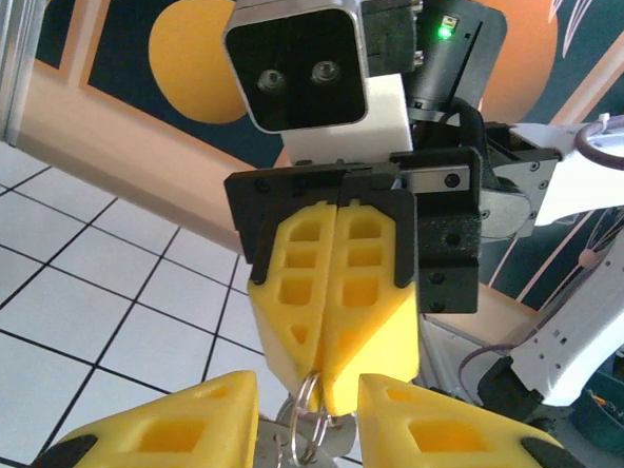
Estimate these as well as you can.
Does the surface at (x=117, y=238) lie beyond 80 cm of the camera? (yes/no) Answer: No
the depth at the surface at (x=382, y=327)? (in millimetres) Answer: 110 mm
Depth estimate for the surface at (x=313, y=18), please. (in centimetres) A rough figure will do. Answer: 12 cm
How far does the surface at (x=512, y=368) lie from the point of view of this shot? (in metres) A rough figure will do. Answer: 0.48 m
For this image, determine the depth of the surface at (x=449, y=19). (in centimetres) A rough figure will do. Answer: 19 cm
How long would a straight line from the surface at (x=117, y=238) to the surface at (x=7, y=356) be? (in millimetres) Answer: 219 mm
